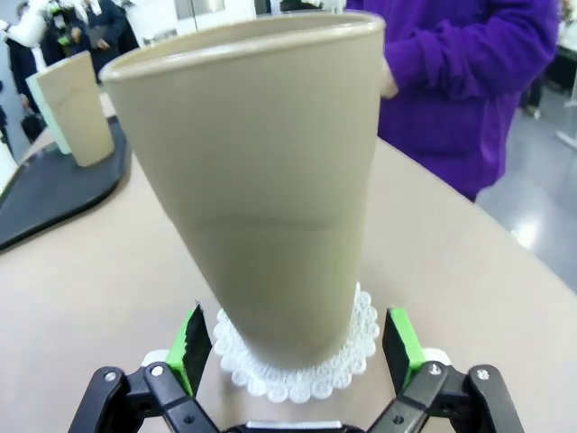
Which is the more distant of the point at (213, 327) and the point at (291, 277)?
Answer:
The point at (213, 327).
Estimate the true distance between the point at (429, 199) and the point at (213, 327).
Answer:
About 19.6 cm.
Depth check: which is nearer the camera, the point at (141, 229) or the point at (426, 308)?
Answer:
The point at (426, 308).
Can you tell how far the point at (433, 24) is from the camera?
Answer:
About 41.4 cm.
How far away does the point at (105, 174) sit from the point where this was shot?
Answer:
About 37.2 cm.
Depth reading at the point at (429, 199)?
Answer:
About 25.7 cm.
